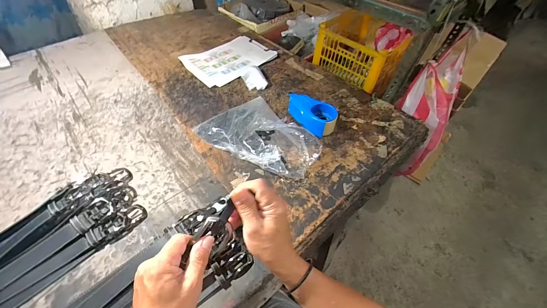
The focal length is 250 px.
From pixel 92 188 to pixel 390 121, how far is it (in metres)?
0.784

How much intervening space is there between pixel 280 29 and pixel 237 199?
1.069m

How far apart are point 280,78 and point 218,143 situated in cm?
35.7

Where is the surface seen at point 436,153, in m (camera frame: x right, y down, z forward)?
(0.931, -0.004, 1.397)

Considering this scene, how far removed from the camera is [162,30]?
1020 mm

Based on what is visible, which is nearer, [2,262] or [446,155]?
[2,262]

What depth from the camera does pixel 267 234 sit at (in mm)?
305

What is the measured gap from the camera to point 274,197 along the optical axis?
31.3 centimetres

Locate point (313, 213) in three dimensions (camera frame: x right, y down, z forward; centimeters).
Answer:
(9.1, 13.3, 54.9)

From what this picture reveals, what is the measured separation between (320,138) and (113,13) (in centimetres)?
98.0

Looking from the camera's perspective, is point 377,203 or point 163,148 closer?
point 163,148

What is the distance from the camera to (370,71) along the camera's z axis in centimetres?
84.6

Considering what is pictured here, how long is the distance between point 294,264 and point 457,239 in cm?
140.8

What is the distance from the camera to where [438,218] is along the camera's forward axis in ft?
4.409

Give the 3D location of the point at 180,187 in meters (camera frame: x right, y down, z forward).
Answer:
(-0.225, 0.082, 0.593)

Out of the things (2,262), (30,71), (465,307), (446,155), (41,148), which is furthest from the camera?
(446,155)

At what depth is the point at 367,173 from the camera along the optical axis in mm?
611

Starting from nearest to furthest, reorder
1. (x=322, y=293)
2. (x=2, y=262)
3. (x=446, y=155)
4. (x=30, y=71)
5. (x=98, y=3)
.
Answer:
1. (x=322, y=293)
2. (x=2, y=262)
3. (x=30, y=71)
4. (x=98, y=3)
5. (x=446, y=155)

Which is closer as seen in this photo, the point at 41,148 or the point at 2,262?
the point at 2,262

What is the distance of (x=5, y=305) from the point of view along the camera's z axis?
0.437 meters

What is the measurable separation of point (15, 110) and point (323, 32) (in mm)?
1006

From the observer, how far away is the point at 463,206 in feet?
4.463

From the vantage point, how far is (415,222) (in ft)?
4.396
